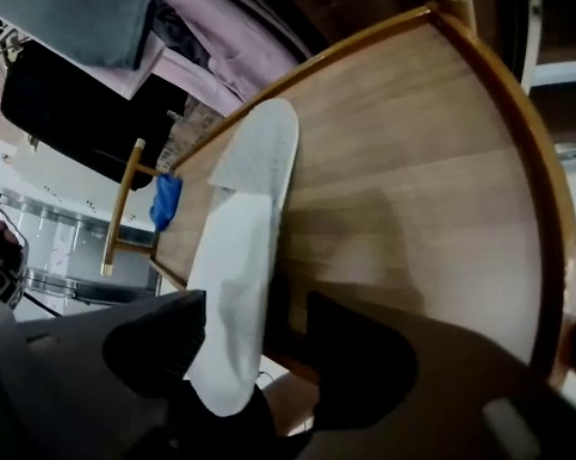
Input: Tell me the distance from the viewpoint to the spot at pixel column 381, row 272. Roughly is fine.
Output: About 11cm.
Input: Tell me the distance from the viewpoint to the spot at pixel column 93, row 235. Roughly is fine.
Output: About 146cm.
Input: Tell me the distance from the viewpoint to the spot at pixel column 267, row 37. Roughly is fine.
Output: About 21cm.
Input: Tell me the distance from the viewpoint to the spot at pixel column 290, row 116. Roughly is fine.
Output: About 17cm.
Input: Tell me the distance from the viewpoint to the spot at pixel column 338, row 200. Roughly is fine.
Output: About 14cm.
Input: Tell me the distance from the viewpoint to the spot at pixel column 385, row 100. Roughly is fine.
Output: About 12cm.
